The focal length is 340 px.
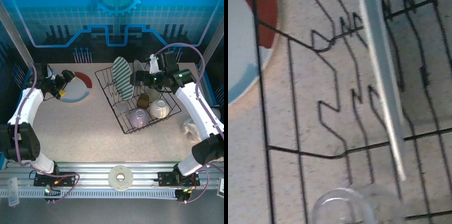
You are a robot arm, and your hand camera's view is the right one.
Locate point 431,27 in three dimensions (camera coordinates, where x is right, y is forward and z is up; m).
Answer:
(0.104, 0.403, 0.096)

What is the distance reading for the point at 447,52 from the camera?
1.267 ft

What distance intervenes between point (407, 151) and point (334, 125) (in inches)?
3.79

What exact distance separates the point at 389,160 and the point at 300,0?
0.269 m

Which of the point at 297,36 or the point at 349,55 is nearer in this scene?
the point at 349,55

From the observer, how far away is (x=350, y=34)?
434mm

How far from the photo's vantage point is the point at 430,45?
15.66 inches

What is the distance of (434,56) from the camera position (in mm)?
393

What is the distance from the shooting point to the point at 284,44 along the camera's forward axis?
48.7cm

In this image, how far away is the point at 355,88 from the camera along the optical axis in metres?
0.422

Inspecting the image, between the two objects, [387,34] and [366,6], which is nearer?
[366,6]

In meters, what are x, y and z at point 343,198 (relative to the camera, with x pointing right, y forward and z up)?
(0.003, 0.284, -0.074)

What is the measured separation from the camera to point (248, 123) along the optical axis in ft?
1.562

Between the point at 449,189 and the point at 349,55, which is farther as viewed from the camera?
the point at 349,55

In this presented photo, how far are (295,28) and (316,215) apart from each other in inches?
11.36

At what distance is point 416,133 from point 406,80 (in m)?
0.063

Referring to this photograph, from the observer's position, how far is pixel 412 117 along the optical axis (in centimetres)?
38.3

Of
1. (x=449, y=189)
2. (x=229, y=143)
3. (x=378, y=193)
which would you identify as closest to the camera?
(x=378, y=193)

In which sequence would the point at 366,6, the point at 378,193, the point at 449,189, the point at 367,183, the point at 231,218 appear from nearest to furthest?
the point at 366,6, the point at 378,193, the point at 449,189, the point at 367,183, the point at 231,218

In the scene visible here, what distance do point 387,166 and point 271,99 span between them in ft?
0.632

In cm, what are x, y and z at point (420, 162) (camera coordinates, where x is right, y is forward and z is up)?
(8.6, 36.7, -5.5)

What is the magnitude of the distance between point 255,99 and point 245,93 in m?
0.018

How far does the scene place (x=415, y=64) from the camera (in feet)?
1.306
